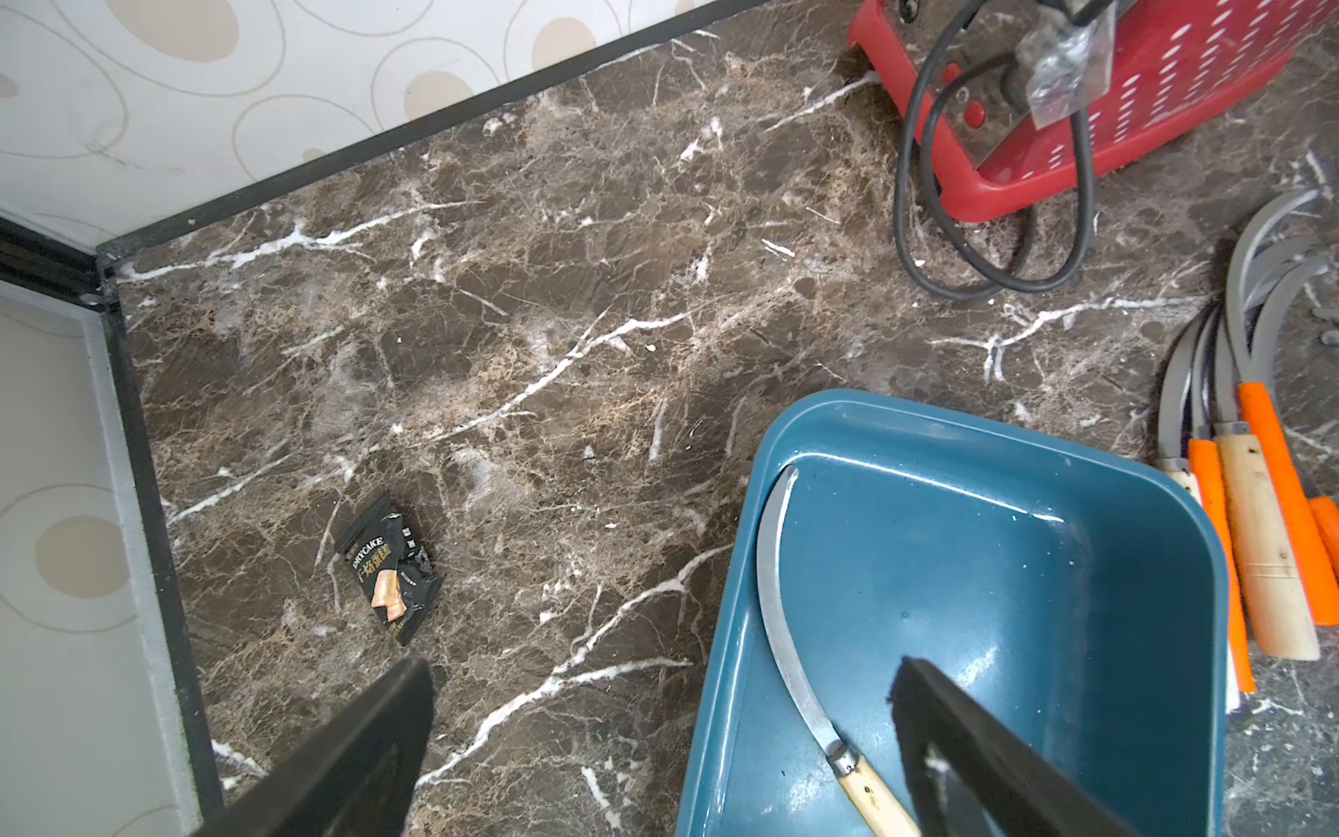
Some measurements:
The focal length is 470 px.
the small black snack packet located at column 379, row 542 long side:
7.8 cm.
